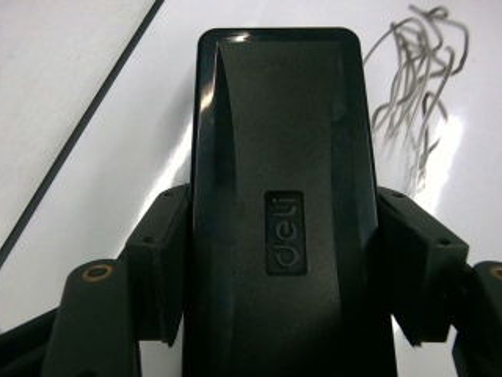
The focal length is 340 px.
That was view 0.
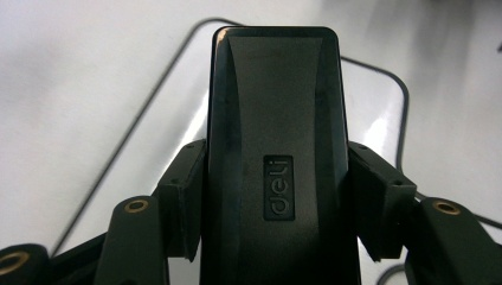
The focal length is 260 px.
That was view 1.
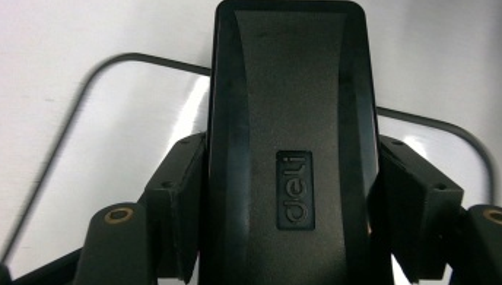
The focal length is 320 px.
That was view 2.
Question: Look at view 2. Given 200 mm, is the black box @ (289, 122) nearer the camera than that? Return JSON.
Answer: {"value": true}

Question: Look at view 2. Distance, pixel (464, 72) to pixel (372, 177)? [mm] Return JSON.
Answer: {"value_mm": 82}

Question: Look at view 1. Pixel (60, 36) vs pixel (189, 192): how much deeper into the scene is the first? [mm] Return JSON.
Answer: {"value_mm": 122}

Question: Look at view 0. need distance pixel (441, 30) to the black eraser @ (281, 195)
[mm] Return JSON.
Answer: {"value_mm": 116}

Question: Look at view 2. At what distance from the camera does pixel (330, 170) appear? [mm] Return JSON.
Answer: {"value_mm": 78}

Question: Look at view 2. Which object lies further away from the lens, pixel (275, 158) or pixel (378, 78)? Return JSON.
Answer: {"value": "pixel (378, 78)"}

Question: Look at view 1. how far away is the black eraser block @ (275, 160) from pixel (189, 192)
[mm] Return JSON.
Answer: {"value_mm": 27}

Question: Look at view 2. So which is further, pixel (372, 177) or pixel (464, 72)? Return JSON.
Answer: {"value": "pixel (464, 72)"}

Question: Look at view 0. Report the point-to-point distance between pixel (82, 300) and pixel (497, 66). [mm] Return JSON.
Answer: {"value_mm": 164}

